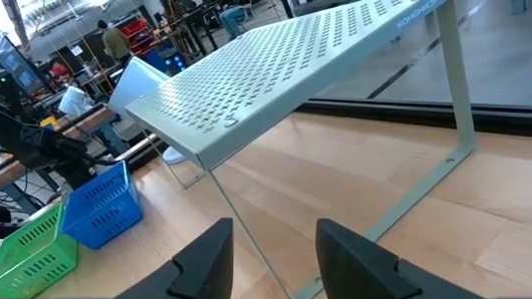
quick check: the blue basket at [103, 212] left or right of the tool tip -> left
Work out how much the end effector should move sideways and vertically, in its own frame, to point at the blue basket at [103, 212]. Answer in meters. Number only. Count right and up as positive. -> [-0.221, -0.155]
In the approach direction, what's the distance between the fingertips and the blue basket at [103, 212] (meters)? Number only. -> 0.321
